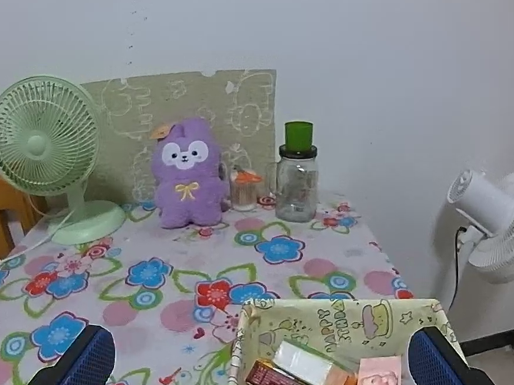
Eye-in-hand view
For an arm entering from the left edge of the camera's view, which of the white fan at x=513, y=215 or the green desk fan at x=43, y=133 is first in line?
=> The green desk fan
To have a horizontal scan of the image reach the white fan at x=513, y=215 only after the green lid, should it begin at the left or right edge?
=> Left
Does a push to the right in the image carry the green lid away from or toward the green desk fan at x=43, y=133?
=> Away from
